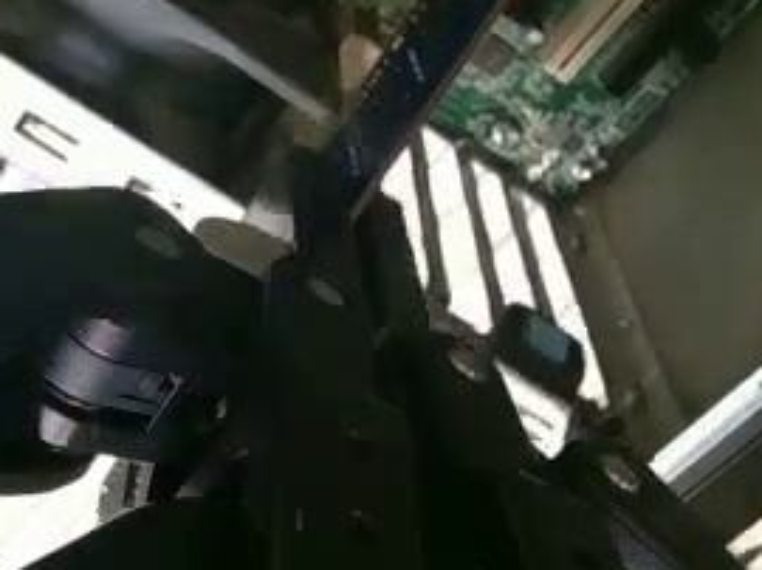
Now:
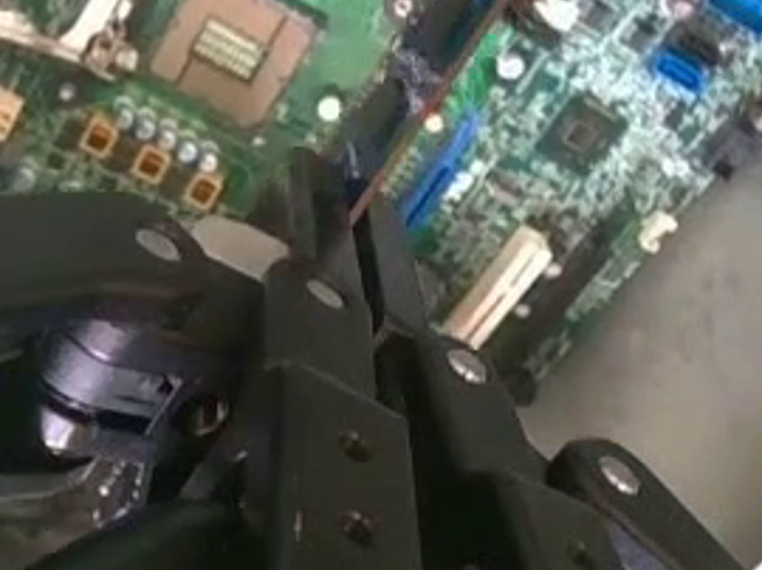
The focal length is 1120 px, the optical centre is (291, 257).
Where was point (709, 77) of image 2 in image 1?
out of view
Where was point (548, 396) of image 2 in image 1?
[732, 52]
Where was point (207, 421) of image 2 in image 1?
moved
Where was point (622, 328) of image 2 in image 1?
out of view
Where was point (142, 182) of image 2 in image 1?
out of view
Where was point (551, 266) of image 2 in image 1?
out of view
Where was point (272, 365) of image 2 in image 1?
on the gripper
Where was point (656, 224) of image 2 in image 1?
out of view
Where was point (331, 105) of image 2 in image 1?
out of view
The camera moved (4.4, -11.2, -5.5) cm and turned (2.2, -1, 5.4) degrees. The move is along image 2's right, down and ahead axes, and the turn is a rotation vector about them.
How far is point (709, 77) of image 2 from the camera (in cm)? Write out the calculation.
Same point in image 1: out of view, so can't triangulate
Depth by eye ≈ 34.7 cm
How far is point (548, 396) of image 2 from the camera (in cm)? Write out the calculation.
Same point in image 1: (732, 52)
Lens distortion: small
Corrected for the turn = (732, 52) rotated by (-2.2, 1, -5.4) degrees = (732, 53)
Disparity in y = 53 - 396 = -343 px
Pixels from centre = 53 - 257 = -204 px
Depth = (focal length · move down - pixels from centre · move ahead) / disparity = (1120 · (-11.2) - (-204) · (-5.5)) / (-343) = (-12544 - 1122) / (-343) = -13666 / (-343) = 39.8 cm
